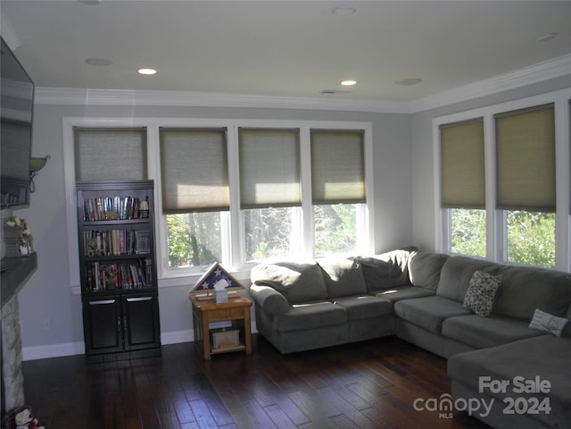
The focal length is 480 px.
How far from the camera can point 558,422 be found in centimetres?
275

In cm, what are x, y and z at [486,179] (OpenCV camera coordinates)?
(216, -38, 517)

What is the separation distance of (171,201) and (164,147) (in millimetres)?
600

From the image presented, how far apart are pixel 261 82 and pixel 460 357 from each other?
122 inches

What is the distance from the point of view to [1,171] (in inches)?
95.3

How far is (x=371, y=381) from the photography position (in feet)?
13.6

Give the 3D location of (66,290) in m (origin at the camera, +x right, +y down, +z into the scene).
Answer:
(-2.30, 0.79, 5.04)

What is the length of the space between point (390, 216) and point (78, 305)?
3.89m

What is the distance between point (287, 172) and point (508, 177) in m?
2.41

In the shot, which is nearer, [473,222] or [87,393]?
[87,393]

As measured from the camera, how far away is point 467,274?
16.2ft

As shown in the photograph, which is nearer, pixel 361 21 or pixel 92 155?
pixel 361 21

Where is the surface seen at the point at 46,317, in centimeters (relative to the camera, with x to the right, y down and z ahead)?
(-248, 107, 499)

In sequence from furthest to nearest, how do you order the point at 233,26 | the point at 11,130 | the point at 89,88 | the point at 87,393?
the point at 89,88 → the point at 87,393 → the point at 233,26 → the point at 11,130

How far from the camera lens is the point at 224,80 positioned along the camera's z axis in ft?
15.4

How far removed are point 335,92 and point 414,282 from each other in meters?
2.40

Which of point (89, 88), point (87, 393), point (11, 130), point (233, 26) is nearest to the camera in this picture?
point (11, 130)

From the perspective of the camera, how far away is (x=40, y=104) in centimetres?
490

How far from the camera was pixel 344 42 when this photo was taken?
11.8 ft

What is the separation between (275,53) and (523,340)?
9.73ft

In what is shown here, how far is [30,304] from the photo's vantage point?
493 centimetres

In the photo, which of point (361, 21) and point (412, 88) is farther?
point (412, 88)

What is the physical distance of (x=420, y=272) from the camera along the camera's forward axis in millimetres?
5625
